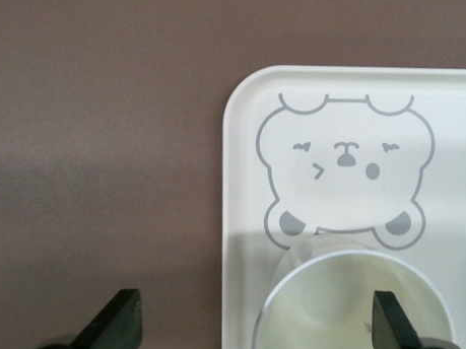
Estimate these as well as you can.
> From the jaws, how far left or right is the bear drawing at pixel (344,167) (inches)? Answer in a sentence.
Relative to the jaws, the side-to-side position of the bear drawing at pixel (344,167) is 1.8 inches to the right.
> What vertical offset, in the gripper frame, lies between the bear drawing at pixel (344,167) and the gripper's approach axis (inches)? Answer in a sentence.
In the tool frame, the up-or-down offset from the tool line to the bear drawing at pixel (344,167) is 2.1 inches up.
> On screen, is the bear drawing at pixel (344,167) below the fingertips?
No.
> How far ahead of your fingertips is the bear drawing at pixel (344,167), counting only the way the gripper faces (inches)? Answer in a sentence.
The forward offset of the bear drawing at pixel (344,167) from the gripper's fingertips along the tool axis is 2.7 inches.
